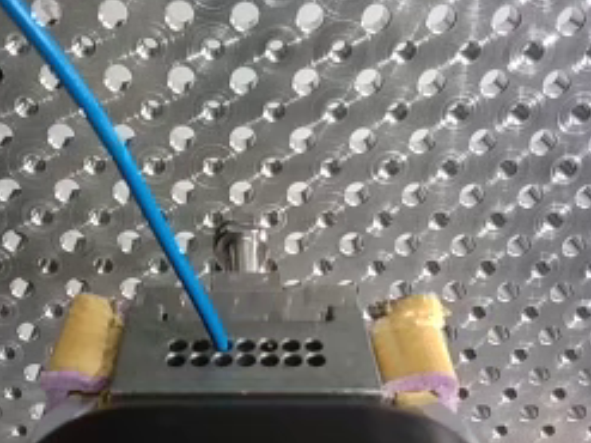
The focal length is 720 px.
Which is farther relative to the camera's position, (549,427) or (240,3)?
(549,427)

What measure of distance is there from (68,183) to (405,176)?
0.115 metres

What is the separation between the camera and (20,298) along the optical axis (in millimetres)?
259

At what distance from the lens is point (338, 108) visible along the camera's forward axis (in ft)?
0.779

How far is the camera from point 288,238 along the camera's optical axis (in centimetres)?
25.8

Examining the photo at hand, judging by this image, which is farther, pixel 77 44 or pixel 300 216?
pixel 300 216

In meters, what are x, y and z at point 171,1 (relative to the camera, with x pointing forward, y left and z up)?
(0.213, 0.037, 0.066)

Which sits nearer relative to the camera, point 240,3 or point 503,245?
point 240,3

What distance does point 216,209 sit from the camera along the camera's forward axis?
24.9 cm

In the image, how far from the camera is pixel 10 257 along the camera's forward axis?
25.1cm

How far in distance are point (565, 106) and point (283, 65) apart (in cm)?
9.3

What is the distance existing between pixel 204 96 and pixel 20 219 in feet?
0.257

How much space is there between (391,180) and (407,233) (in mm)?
23

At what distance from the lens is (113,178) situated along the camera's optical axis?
239 millimetres

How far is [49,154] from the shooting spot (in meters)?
0.233

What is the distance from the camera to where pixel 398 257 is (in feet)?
0.867

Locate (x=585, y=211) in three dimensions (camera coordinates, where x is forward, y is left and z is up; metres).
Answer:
(0.262, -0.101, 0.003)
